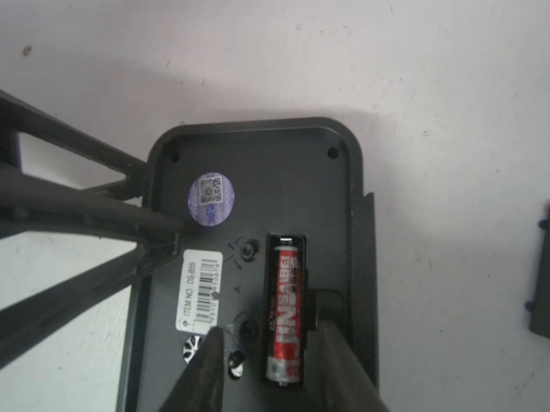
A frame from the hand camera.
**Question:** how far do I still have to push forward to be even with the alarm at column 267, row 172
Tell me briefly.
**Answer:** The alarm at column 267, row 172: 50 mm.

**Question:** How far left or right of the fingertips is the alarm at column 267, row 172? Tell me briefly.
**Answer:** Looks like 10 mm to the right.

**Question:** Is the alarm at column 267, row 172 higher or lower than the gripper's aim point in the wrist camera, and by what distance? Tell me briefly.
**Answer:** Around 38 mm up, I think.

